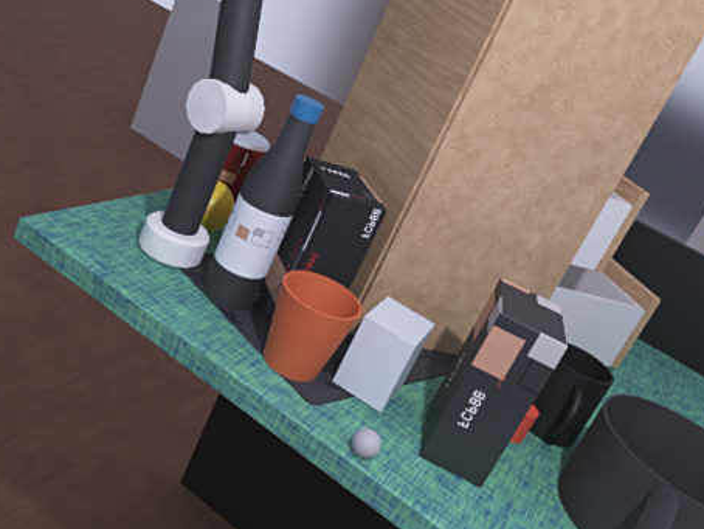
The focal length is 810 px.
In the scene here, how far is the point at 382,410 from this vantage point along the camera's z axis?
2.670ft

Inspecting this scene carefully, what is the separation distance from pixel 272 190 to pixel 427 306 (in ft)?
0.80

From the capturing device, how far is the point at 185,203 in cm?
85.7

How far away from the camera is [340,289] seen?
0.81 meters

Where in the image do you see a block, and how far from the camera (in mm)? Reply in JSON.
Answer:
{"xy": [383, 352], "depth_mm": 788}

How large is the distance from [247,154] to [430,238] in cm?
26.9

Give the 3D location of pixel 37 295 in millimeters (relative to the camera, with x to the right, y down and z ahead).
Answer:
(-852, 85, 2165)

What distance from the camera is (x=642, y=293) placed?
43.44 inches

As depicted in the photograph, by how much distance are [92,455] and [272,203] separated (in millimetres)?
1162

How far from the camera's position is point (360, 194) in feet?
2.67

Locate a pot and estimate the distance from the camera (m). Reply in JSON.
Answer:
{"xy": [690, 464], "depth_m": 0.871}

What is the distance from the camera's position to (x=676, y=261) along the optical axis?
1283 millimetres

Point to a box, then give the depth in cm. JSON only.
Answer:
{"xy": [324, 230], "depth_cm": 79.5}

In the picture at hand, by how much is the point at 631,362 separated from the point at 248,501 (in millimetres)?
877

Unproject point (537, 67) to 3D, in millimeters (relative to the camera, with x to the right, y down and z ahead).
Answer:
(186, -199, 818)

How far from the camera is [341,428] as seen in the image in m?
0.76

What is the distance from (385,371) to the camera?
2.597 ft

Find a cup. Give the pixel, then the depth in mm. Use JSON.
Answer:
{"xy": [306, 328], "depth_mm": 754}
